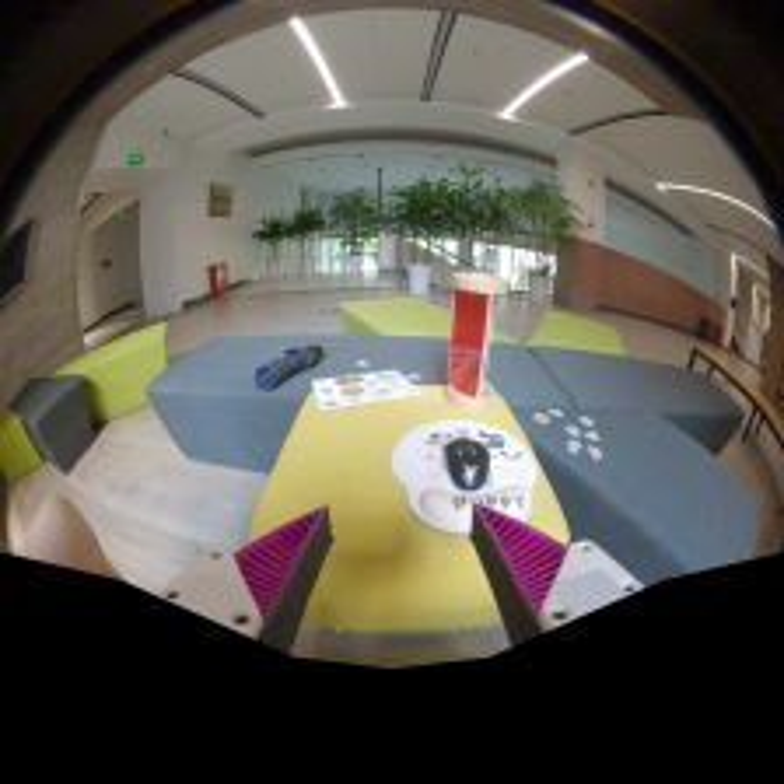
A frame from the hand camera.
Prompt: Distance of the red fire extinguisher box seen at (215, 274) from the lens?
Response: 173.6 inches

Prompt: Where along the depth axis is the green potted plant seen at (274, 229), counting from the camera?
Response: 216.1 inches

